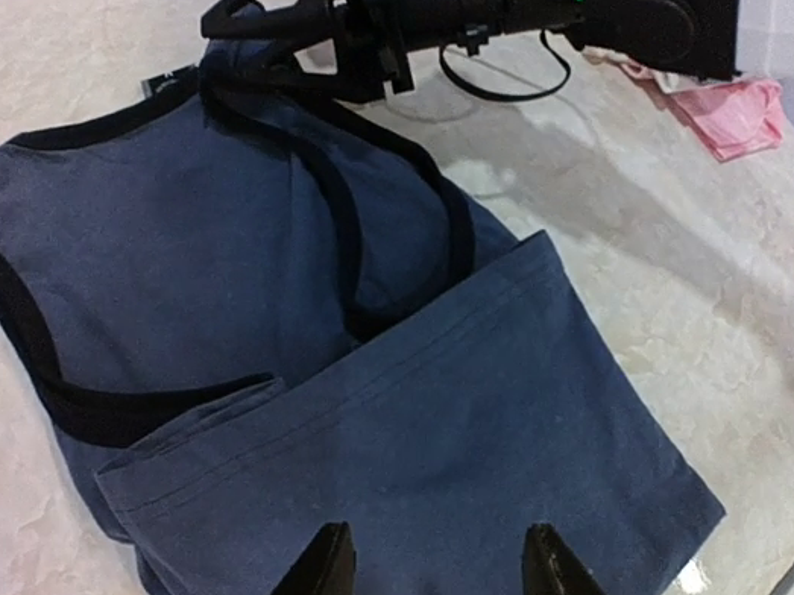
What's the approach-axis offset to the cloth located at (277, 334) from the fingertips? About 15.2 centimetres.
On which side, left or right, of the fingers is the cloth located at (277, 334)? Left.
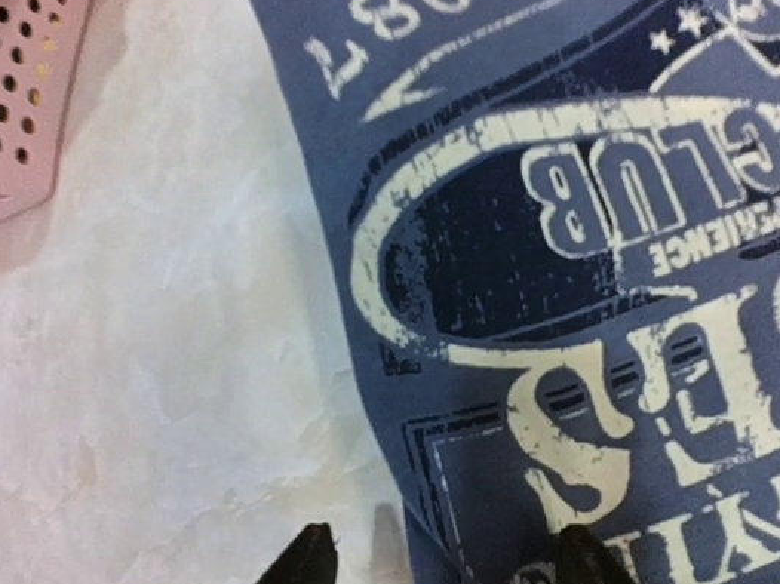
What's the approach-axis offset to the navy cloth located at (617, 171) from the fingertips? About 4.5 centimetres.
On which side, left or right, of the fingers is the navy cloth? Right.
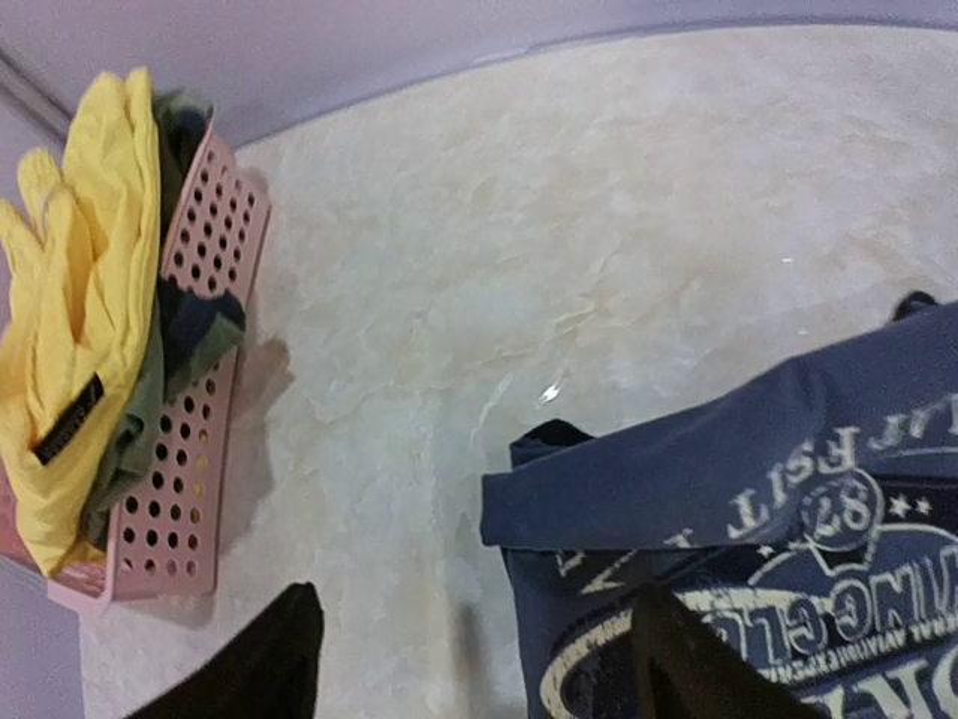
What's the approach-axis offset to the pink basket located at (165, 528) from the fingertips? About 9.7 centimetres.
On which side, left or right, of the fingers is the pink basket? Left.
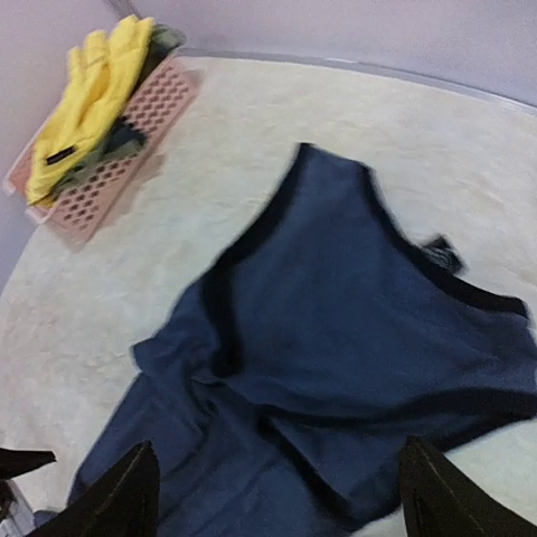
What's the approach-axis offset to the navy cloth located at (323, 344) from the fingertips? About 20.0 centimetres.
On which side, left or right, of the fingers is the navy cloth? Right.
